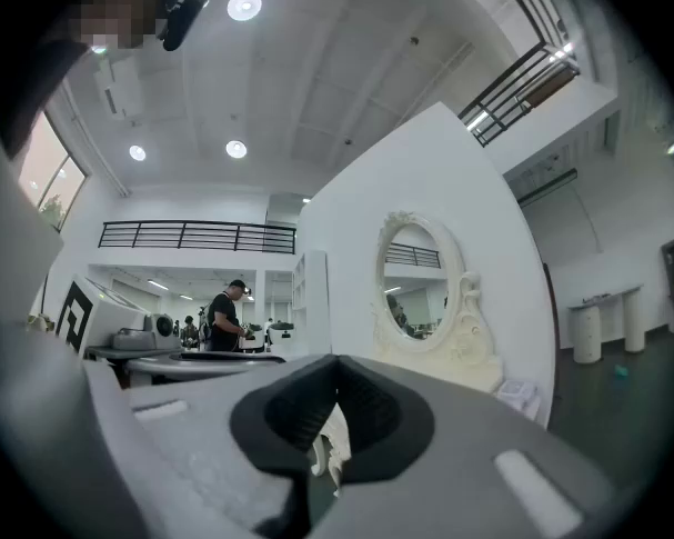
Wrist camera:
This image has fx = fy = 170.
Is the spot at column 445, row 207 farther from the camera than the spot at column 262, row 261?
a) No
b) Yes
=> a
Kindly provide the distance between the spot at column 343, row 279 and the spot at column 298, row 182.
a) 14.3 feet
b) 6.7 feet
=> a
Need the closer of the spot at column 298, row 182 and the spot at column 470, row 193 to the camera.
a) the spot at column 298, row 182
b) the spot at column 470, row 193
=> b
Give me the depth of the spot at column 343, row 279.
a) 2.8 feet
b) 4.9 feet
=> b
Looking at this photo, what's the depth of the spot at column 243, row 217?
a) 5.6 feet
b) 13.1 feet
c) 8.5 feet
=> b
Depth estimate for the spot at column 346, row 237, please.
a) 4.8 feet
b) 2.6 feet
c) 1.4 feet
d) 9.2 feet
=> a
How far are the spot at column 470, row 193 and the spot at column 445, row 207 from each other?
a) 0.4 feet
b) 0.2 feet
c) 0.1 feet
=> a
